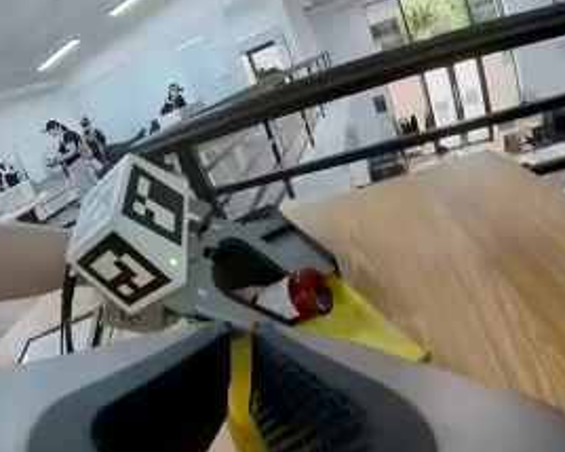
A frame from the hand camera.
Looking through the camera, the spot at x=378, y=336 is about 35.3 cm away.
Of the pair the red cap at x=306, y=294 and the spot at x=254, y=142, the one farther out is the spot at x=254, y=142.
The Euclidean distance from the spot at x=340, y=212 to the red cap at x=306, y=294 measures 43.5 cm.
